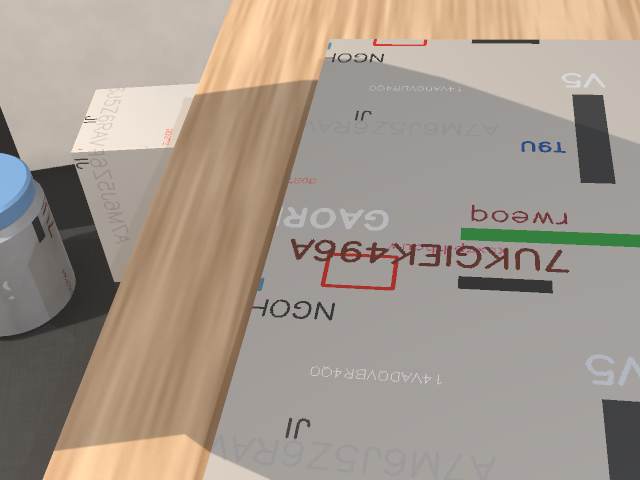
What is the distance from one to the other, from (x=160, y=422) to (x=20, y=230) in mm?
360

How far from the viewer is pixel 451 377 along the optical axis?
0.219m

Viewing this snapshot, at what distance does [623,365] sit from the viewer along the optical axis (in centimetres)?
21.7

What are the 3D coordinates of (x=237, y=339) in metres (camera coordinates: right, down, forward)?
(-0.023, 0.028, 0.249)

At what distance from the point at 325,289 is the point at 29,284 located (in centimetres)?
38.3

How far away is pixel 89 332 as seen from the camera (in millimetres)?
599

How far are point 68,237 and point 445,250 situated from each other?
1.575 ft

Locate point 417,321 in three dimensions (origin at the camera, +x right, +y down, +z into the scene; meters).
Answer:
(0.026, 0.022, 0.234)

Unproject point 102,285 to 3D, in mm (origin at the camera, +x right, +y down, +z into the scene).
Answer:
(-156, 33, 632)

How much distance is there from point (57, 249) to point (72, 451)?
390 mm

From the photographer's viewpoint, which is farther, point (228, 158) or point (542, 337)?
point (228, 158)

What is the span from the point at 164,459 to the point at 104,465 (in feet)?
0.050

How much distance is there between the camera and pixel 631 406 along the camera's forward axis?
208 millimetres

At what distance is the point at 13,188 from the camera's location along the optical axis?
1.820 ft

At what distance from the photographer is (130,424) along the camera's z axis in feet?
0.754

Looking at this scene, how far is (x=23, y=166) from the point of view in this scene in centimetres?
57.2

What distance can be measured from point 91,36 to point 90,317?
1209 millimetres

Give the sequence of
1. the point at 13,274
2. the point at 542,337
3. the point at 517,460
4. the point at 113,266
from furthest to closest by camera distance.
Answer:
1. the point at 13,274
2. the point at 113,266
3. the point at 542,337
4. the point at 517,460

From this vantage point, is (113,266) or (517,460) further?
(113,266)

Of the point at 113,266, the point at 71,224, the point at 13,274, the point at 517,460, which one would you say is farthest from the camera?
the point at 71,224

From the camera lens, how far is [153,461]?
0.724 feet

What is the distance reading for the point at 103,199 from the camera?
0.480 m

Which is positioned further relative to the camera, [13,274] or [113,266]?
[13,274]
